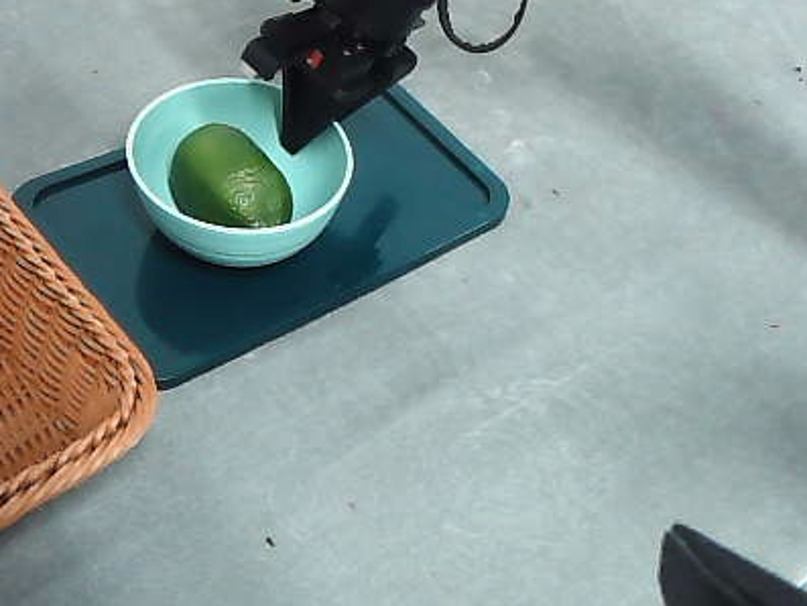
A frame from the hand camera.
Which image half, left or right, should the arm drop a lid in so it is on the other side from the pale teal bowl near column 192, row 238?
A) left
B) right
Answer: B)
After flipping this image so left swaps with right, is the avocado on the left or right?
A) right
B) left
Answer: A)
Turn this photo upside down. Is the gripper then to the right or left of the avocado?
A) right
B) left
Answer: B)
